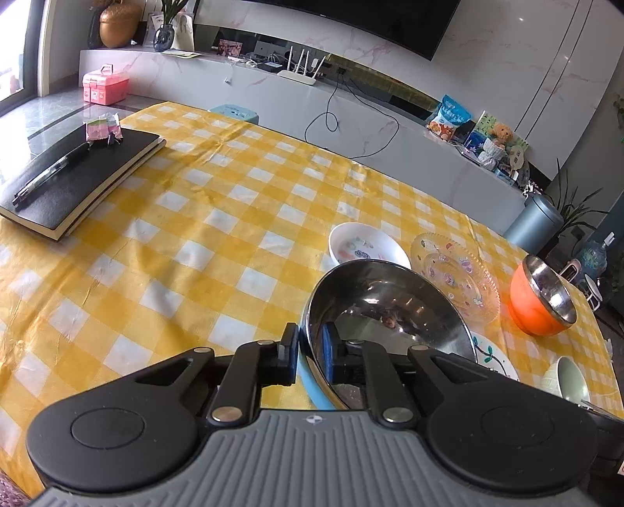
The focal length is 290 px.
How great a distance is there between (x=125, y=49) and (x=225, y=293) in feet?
6.515

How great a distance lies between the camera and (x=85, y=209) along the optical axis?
0.215 metres

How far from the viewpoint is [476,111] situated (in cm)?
134.0

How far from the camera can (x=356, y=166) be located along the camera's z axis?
48.1 cm

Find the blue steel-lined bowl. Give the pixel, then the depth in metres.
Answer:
[386,312], 0.201 metres

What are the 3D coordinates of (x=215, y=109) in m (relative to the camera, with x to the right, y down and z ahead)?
(-0.426, -0.663, 1.105)

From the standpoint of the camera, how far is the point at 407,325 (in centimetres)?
20.0

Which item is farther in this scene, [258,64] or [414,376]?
[258,64]

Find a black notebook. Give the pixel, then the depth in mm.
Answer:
(74, 179), 220 mm

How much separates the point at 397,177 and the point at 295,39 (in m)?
0.981

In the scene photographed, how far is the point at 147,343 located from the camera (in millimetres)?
176

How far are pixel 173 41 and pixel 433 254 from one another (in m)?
1.848

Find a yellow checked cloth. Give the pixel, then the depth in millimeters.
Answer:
(176, 242), 246 millimeters

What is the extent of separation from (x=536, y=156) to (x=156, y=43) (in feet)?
8.078

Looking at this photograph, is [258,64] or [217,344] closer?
[217,344]

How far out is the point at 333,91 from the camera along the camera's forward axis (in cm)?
129.4

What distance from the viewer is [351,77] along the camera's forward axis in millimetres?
1403

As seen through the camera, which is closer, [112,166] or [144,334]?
[144,334]

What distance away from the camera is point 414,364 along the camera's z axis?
8.7 cm

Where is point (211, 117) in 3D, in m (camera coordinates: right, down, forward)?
(-0.180, -0.255, 0.452)
